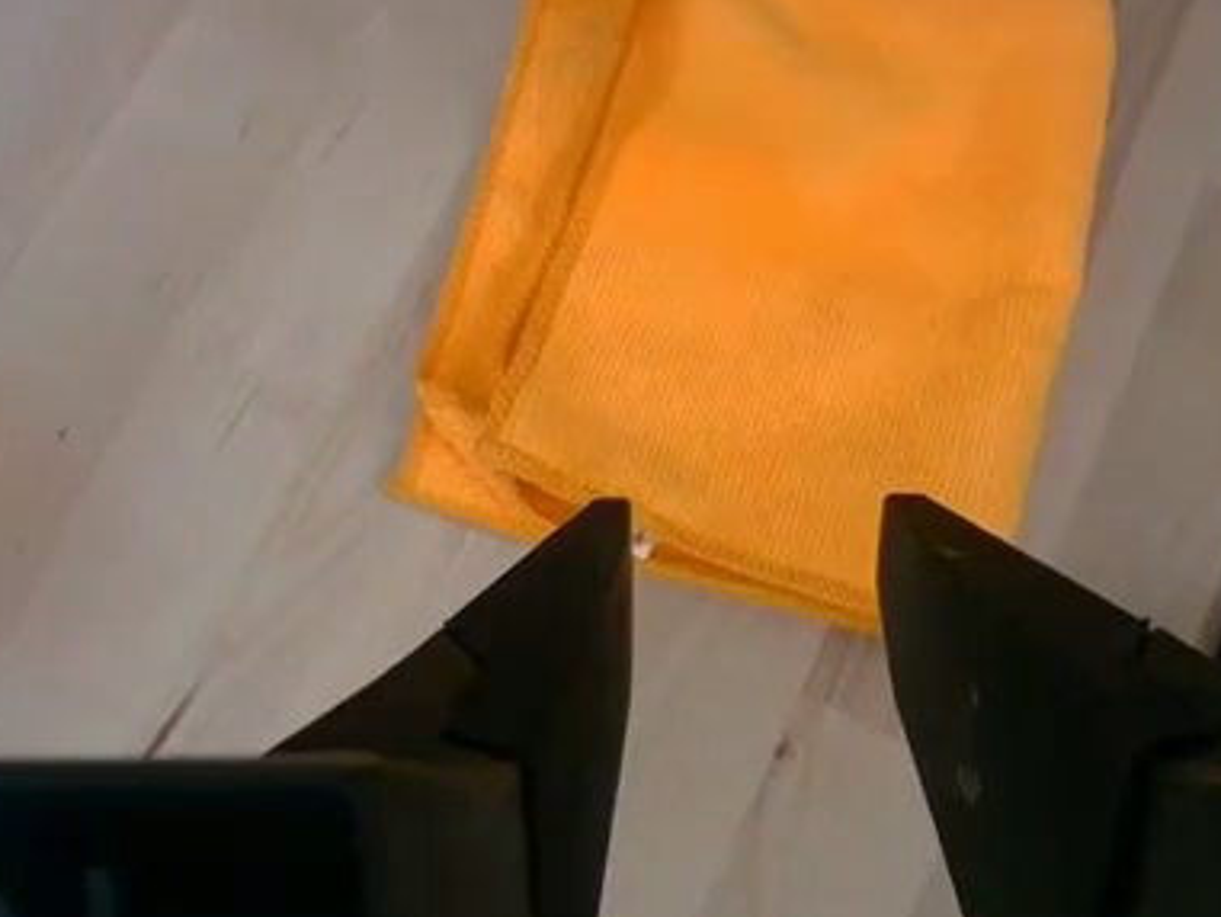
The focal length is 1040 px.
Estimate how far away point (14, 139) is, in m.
0.28
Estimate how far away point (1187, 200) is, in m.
0.30
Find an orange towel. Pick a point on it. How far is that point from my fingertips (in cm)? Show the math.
Where the fingertips would meet: at (749, 554), depth ~ 11.0 cm
Orange towel: at (754, 312), depth ~ 27.7 cm
Forward = object depth - fingertip depth = 27.7 - 11.0 = 16.7 cm
Right of the fingertips ~ 1.7 cm
Down from the fingertips ~ -3.5 cm
Distance = sqrt(forward**2 + right**2 + down**2) = sqrt(16.7**2 + 1.7**2 + (-3.5)**2) = 17.1 cm
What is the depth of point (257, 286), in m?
0.28
